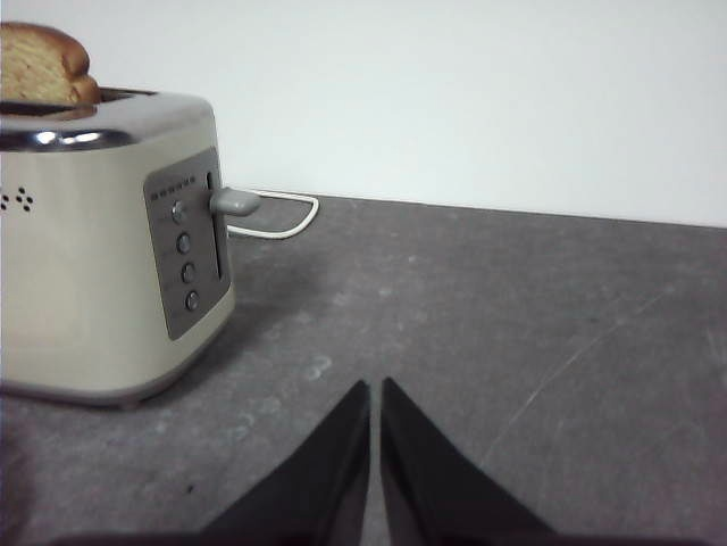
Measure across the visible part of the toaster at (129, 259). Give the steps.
Physical size ≈ 20.7 cm
Endpoints: (129, 90), (129, 403)
Size in the image = 403 - 90 = 313 px
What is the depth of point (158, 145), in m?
0.285
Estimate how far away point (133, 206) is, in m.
0.280
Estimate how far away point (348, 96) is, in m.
0.685
